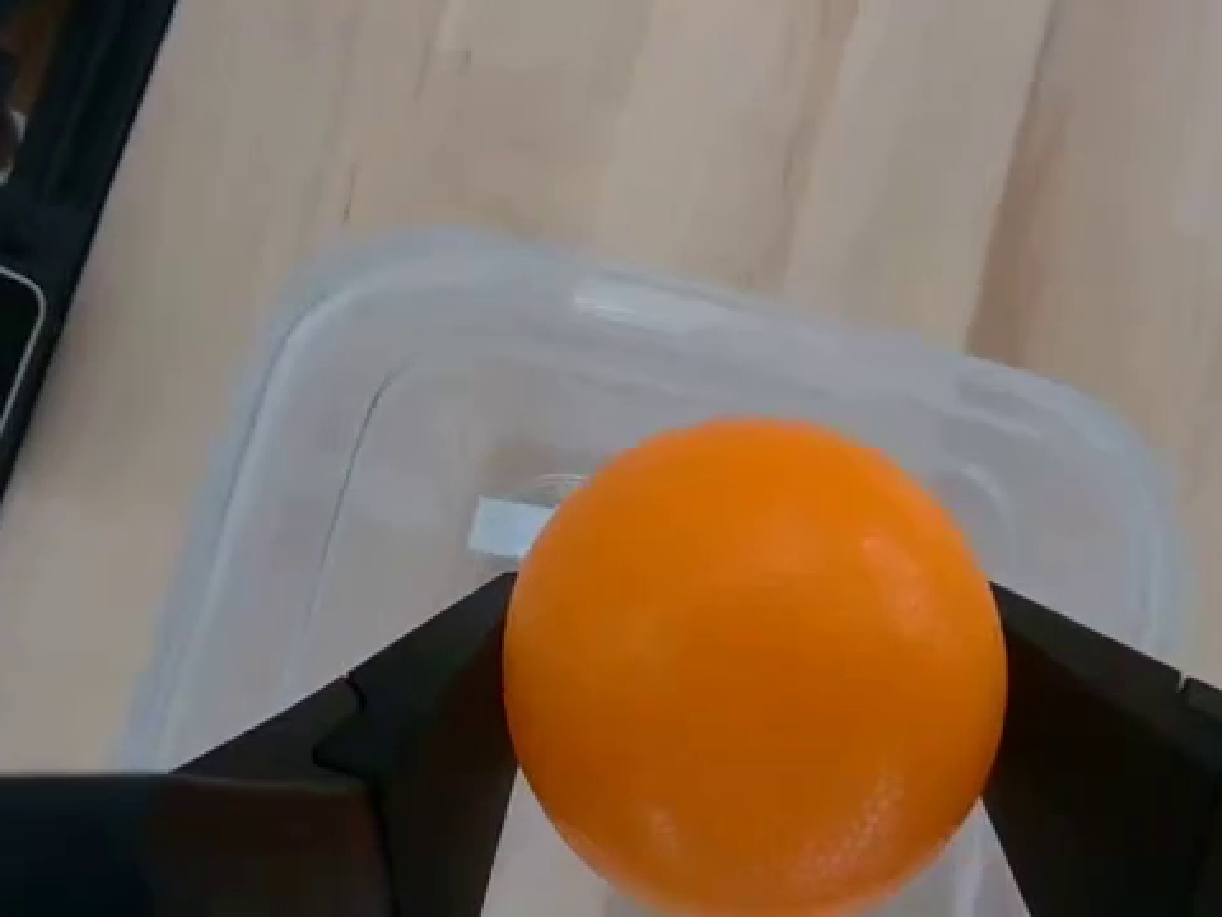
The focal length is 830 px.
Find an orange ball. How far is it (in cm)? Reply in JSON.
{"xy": [752, 666], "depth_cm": 7.5}
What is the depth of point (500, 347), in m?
0.186
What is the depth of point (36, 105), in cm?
17.6
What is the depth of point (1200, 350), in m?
0.202
